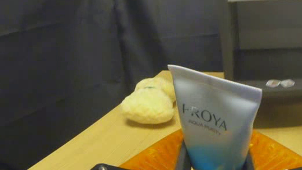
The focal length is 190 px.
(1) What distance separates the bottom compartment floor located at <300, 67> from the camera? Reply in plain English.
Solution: It's 32.5 centimetres away.
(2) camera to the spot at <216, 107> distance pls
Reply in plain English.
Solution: The spot at <216, 107> sits about 9.0 centimetres away.
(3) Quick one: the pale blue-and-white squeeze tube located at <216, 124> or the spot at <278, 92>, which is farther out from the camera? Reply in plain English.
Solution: The spot at <278, 92> is more distant.
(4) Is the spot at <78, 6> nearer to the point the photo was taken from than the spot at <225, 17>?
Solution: no
